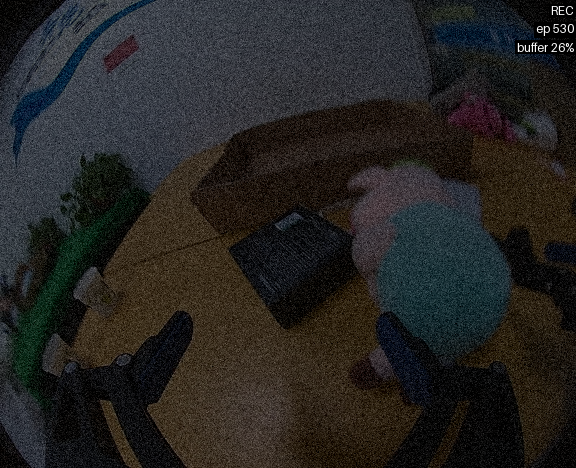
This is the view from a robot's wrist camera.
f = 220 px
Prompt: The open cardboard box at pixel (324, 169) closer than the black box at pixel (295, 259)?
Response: Nope.

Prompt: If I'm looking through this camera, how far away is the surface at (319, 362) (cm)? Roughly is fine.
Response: 17

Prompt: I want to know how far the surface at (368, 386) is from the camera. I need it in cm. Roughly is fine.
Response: 12

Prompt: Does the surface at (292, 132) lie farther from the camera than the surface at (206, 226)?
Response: Yep.

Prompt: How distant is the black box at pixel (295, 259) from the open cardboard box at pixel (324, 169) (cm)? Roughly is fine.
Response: 12

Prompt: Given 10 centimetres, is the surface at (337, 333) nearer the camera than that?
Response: Nope.

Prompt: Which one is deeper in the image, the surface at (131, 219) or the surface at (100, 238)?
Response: surface at (131, 219)

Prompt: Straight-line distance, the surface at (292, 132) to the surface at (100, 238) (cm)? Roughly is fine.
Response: 92

